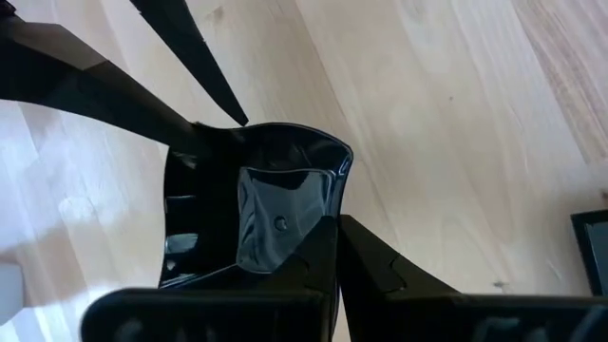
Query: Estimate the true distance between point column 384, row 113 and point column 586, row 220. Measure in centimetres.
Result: The distance is about 10.2 centimetres.
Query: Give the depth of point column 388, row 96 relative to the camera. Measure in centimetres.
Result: Estimated at 16.8 centimetres.
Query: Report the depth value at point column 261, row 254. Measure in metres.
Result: Maybe 0.137 metres.
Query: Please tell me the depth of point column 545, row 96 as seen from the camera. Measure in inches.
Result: I'd say 5.6 inches.
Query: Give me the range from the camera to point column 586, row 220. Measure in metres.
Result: Maybe 0.132 metres.
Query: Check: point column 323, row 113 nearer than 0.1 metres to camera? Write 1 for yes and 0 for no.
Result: 0
